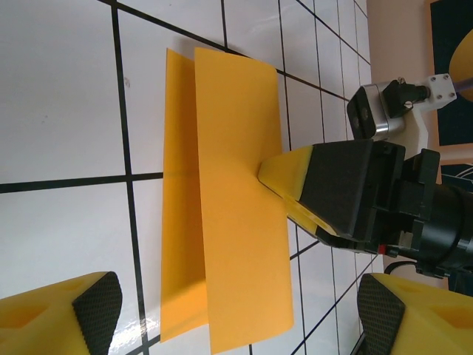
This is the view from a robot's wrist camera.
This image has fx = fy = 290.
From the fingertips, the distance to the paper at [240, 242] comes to 3.7 inches.
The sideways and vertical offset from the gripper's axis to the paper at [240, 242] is 0.1 inches to the right and 1.9 inches down.
